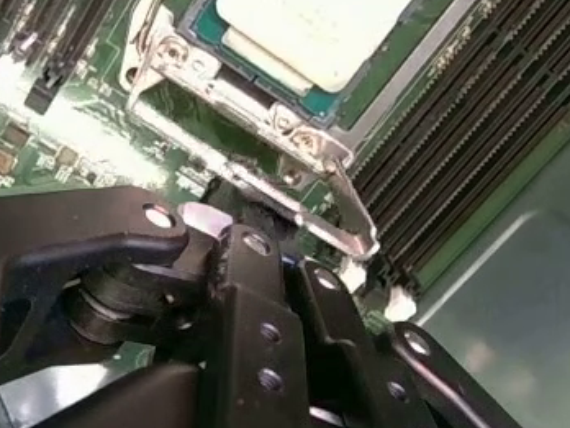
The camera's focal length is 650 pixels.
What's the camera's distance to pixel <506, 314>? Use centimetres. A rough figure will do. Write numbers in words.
Nineteen centimetres.
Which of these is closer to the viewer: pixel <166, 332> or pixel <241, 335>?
Pixel <241, 335>.
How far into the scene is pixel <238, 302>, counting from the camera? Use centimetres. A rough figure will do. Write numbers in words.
Ten centimetres.
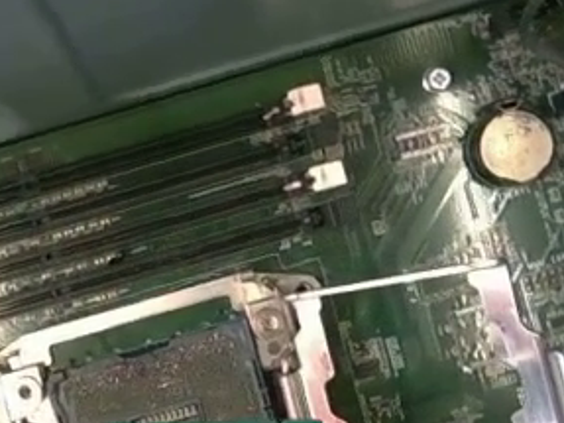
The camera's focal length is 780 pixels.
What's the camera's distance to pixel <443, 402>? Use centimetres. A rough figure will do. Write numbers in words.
Twenty-three centimetres.
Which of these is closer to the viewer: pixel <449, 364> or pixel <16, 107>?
Pixel <16, 107>.
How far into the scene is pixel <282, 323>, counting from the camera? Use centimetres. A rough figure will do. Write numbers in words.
Twenty-one centimetres.
